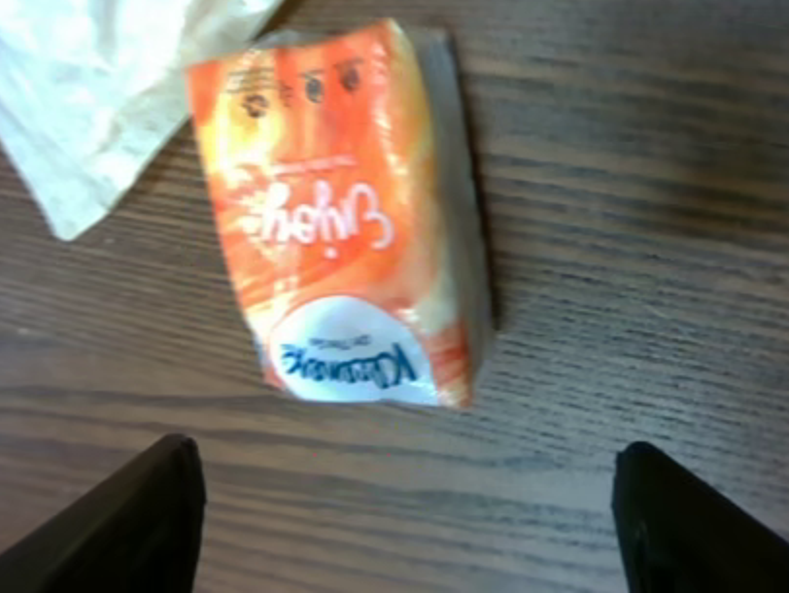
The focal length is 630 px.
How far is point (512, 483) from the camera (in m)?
0.16
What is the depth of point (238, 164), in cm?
12.8
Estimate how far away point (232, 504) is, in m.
0.20
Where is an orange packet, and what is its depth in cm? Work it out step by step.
Pixel: (327, 117)
Edges: (314, 46), (384, 399)
Apparent size = √((384 − 314)² + (399 − 46)²) = 360 px
Physical size ≈ 7.0 cm
Depth = focal length × physical size / apparent size = 630 × 7.0 / 360 = 12.2 cm
